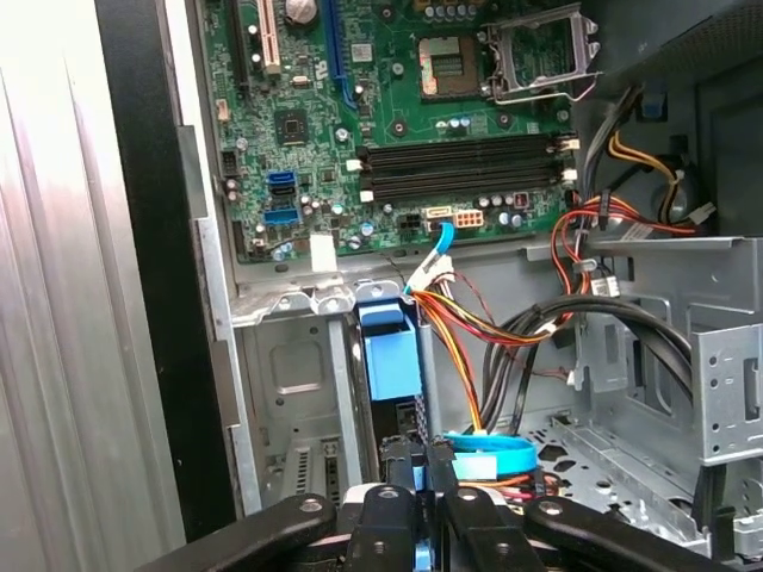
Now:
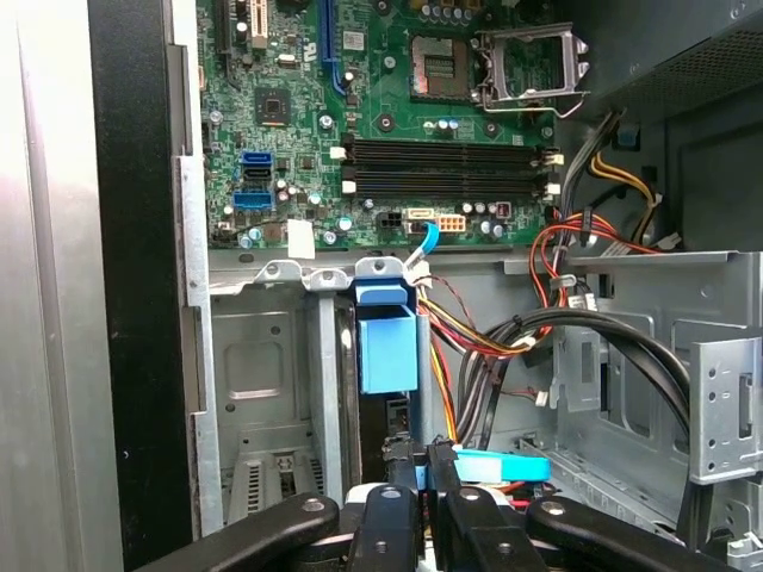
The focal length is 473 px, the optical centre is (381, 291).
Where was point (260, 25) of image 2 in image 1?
[272, 54]
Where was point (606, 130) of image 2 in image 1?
[624, 108]
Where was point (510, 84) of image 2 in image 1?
[521, 72]
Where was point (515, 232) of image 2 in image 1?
[535, 220]
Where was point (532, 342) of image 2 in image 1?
[553, 329]
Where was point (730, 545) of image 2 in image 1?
[738, 521]
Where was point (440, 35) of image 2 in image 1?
[446, 33]
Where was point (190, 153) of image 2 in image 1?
[205, 214]
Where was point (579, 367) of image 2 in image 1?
[604, 349]
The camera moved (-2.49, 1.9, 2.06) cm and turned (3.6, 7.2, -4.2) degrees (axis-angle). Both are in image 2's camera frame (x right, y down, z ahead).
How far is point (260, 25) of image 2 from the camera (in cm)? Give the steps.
Same point in image 1: (272, 54)
Lens distortion: small
Without the rotation = (272, 54) rotated by (-3.6, -7.2, 4.2) degrees = (229, 73)
Shift in y = 73 - 25 = 48 px
Pixels from centre = 73 - 291 = -218 px
Depth = (focal length * move down - pixels from centre * move ahead) / shift = (473 * 1.9 - (-218) * 2.06) / 48 = (898.7 - (-449.08)) / 48 = 1347.78 / 48 = 28.1 cm
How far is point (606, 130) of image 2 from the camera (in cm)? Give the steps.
Same point in image 1: (624, 108)
Lens distortion: small
Without the rotation = (624, 108) rotated by (-3.6, -7.2, 4.2) degrees = (560, 165)
Shift in x = 560 - 606 = -46 px
Pixels from centre = 560 - 381 = 179 px
Depth = (focal length * move right - pixels from centre * move ahead) / shift = (473 * (-2.49) - 179 * 2.06) / (-46) = (-1177.77 - 368.74) / (-46) = -1546.51 / (-46) = 33.6 cm
